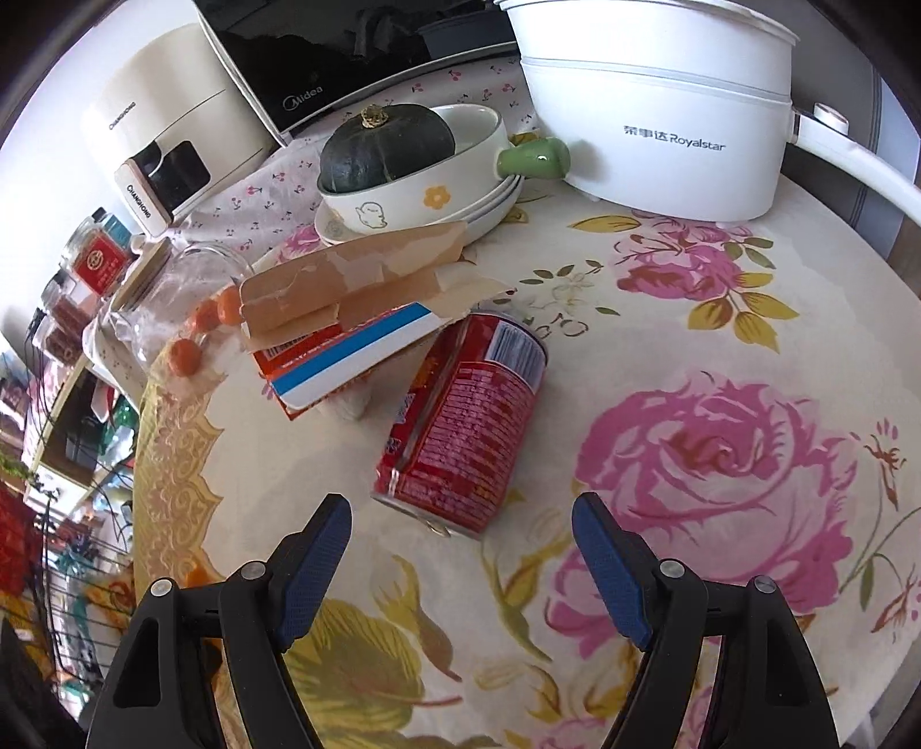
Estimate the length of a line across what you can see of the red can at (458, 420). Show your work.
Physical span ≈ 4.9 cm
Endpoints: (403, 400), (522, 444)
Span in pixels = √((522 − 403)² + (444 − 400)²) = 127 px
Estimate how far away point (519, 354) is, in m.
0.136
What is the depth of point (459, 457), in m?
0.118
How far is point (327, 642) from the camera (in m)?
0.138
